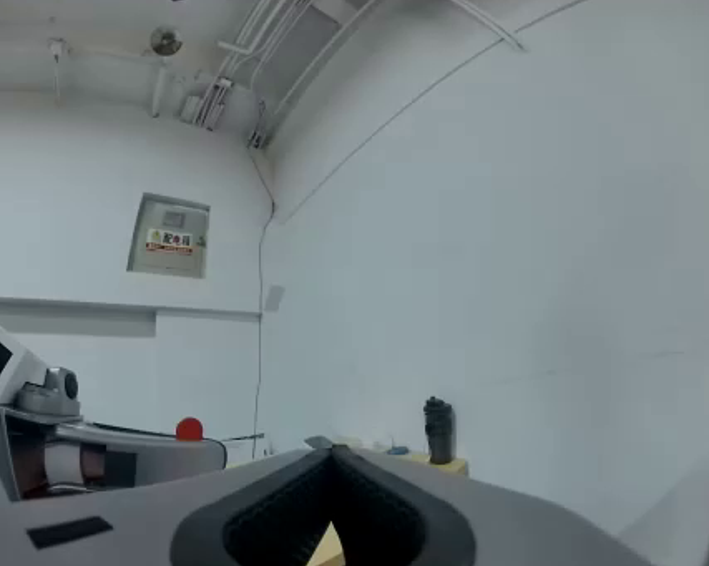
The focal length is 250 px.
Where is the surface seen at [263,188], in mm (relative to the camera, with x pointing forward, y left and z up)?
(1946, 727, 789)

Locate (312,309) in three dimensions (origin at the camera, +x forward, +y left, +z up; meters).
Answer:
(1.337, 0.224, -0.142)

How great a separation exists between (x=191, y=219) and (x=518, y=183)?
1.788m

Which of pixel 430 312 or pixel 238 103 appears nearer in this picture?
pixel 430 312

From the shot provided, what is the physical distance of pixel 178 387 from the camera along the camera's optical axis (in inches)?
44.42

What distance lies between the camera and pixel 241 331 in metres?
1.500

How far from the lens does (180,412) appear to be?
3.559ft

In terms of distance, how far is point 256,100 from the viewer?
5.750ft

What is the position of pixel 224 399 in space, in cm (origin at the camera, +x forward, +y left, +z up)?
(127.8, 77.8, -68.4)

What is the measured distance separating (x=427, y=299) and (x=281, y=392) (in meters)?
1.131

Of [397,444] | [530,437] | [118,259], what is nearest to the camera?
[530,437]

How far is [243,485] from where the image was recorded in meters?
0.059

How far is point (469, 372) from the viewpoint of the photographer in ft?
2.290

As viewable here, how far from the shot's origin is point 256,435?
1307 millimetres

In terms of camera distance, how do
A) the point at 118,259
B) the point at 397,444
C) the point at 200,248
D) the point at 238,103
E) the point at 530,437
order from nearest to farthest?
the point at 530,437 < the point at 397,444 < the point at 118,259 < the point at 200,248 < the point at 238,103

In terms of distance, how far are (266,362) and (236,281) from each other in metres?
0.575

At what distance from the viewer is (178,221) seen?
1442 mm

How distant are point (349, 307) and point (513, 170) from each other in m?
0.818

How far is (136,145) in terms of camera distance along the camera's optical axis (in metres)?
1.346

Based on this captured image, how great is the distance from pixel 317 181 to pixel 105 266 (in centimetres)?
132.9

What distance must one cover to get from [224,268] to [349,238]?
877 mm

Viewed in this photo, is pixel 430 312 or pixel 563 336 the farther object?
pixel 430 312
